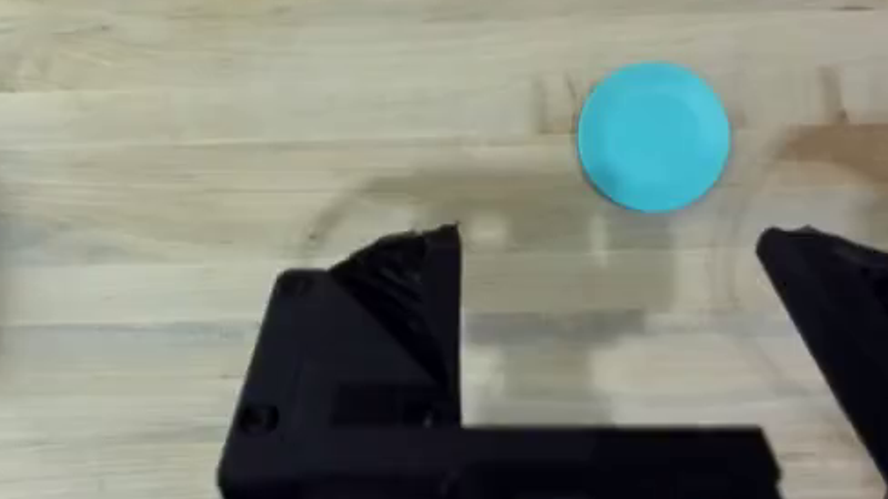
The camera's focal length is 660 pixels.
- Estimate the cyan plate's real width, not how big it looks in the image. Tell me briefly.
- Something like 4.5 inches.
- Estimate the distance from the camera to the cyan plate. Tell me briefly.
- The camera is 19.9 inches from the cyan plate.
